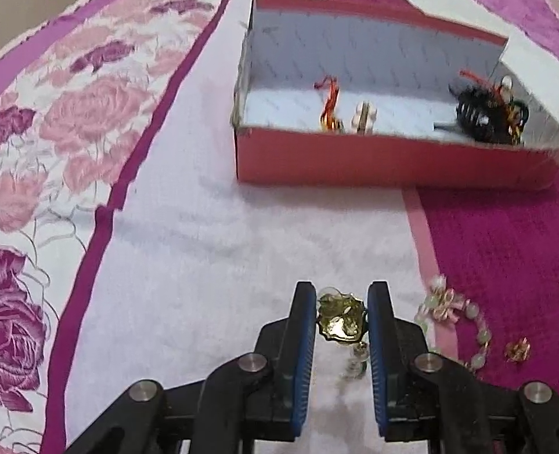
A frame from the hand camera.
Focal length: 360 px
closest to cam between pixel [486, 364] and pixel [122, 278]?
Pixel [486, 364] and pixel [122, 278] differ in depth, and the closer of them is pixel [486, 364].
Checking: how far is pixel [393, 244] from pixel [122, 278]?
The straight-line distance between pixel [393, 244] and pixel [122, 278] is 16.2 cm.
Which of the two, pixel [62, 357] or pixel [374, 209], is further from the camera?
Checking pixel [62, 357] against pixel [374, 209], the farther from the camera turns out to be pixel [374, 209].
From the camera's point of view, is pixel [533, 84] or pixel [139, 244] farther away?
Checking pixel [139, 244] against pixel [533, 84], the farther from the camera turns out to be pixel [533, 84].
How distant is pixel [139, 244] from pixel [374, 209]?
Between pixel [374, 209] and pixel [139, 244], the distance is 15.0 cm.
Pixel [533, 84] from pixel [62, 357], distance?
The estimated distance from pixel [62, 357] to pixel [533, 84] is 58.7 cm.
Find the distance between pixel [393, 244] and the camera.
From where the picture was taken, pixel [393, 244] is about 20.9 cm away.
